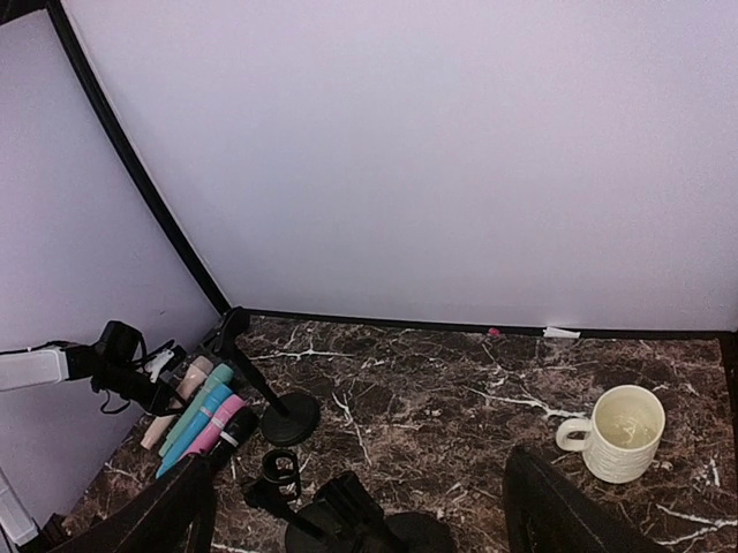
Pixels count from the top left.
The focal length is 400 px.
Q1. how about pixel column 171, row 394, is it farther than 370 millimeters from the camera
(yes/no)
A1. Yes.

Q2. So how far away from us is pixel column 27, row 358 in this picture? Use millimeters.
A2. ~464 millimeters.

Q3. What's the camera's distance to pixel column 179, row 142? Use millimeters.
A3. ~729 millimeters.

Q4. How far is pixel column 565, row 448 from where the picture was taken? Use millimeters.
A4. ~422 millimeters.

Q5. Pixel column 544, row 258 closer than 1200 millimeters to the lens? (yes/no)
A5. Yes.

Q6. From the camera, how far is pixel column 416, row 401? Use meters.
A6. ~0.599 meters.

